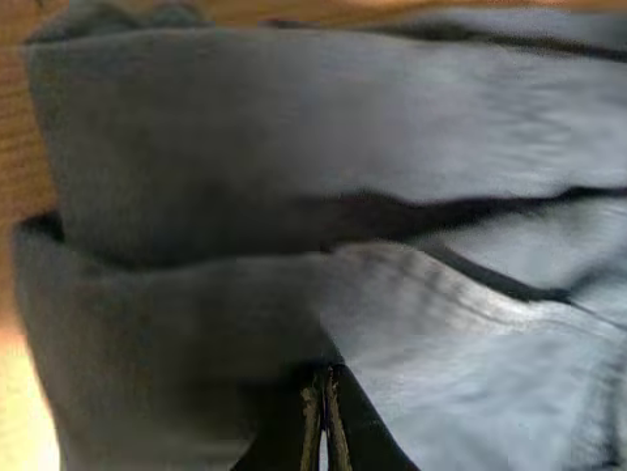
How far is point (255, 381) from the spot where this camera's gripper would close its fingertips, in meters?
0.032

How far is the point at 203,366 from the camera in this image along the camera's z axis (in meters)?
0.118

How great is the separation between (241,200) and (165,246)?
25mm

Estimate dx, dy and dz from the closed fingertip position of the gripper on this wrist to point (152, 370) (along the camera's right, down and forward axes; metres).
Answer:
(-0.045, 0.003, 0.021)

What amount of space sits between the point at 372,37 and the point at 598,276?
0.485 feet

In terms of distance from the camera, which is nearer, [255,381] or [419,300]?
[255,381]

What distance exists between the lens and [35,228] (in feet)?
0.373

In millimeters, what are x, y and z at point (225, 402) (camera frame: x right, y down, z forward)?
(-25, 47, 119)

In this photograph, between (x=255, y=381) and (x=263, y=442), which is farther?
(x=255, y=381)

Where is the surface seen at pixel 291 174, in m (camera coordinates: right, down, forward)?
(-0.007, -0.019, 0.130)

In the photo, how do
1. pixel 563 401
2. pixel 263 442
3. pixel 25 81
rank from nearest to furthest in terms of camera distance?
pixel 263 442 < pixel 25 81 < pixel 563 401

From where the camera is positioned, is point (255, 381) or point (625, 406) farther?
point (625, 406)

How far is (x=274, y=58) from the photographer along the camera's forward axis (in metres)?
0.123

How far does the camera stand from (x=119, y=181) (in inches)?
4.58

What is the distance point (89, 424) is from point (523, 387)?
16.3 cm

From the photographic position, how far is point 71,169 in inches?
4.47

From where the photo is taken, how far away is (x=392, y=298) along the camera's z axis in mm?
138

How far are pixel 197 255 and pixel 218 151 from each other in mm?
31

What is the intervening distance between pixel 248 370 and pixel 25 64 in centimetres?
9.7

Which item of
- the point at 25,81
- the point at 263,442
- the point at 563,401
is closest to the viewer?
the point at 263,442

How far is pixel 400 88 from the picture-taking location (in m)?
0.137

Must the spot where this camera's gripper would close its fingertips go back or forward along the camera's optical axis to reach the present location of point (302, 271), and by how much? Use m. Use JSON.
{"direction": "forward", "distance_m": 0.032}

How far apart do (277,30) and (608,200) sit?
0.159 metres

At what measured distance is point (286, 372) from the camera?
0.405 ft

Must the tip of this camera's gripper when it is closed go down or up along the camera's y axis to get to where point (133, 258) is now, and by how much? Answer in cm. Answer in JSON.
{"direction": "up", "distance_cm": 2.7}

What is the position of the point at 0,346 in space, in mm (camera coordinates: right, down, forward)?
(-82, 29, 112)

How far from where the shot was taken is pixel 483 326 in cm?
15.7
